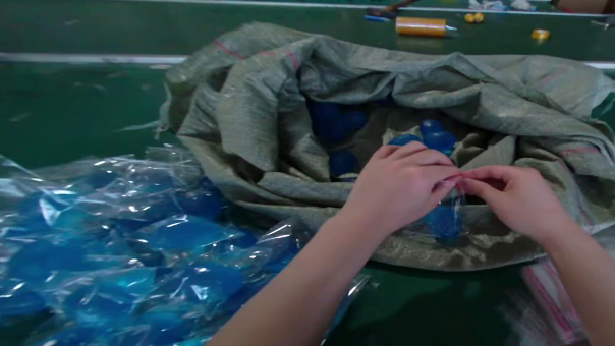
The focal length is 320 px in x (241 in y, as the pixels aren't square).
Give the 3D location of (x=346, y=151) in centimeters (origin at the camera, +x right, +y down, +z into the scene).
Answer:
(5.9, -4.4, 52.3)

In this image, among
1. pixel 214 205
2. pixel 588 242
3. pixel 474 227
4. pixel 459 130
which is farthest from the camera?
pixel 459 130

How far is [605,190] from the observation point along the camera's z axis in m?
0.307

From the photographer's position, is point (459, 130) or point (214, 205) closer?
point (214, 205)

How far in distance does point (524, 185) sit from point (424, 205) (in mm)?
102

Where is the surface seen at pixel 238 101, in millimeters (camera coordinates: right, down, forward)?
(-80, -125, 514)

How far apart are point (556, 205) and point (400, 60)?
49.2 centimetres

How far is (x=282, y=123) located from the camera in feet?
1.815

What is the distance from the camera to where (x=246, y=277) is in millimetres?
362

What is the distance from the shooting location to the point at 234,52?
24.05 inches

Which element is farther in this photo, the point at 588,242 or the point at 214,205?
the point at 214,205

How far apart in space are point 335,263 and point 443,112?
493mm

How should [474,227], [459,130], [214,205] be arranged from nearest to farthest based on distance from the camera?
[474,227], [214,205], [459,130]

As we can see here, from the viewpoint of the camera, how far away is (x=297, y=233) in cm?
39.4

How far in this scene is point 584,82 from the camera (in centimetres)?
48.9

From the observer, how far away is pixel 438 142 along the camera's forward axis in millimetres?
521

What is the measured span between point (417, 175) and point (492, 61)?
0.607m

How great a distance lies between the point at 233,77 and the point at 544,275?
1.825 ft

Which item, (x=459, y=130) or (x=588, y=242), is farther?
(x=459, y=130)

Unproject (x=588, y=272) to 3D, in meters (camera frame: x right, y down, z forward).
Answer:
(0.218, 0.106, 0.187)

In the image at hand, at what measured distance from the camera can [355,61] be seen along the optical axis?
24.67 inches

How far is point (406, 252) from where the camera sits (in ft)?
1.166

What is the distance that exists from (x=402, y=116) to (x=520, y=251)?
1.411 ft
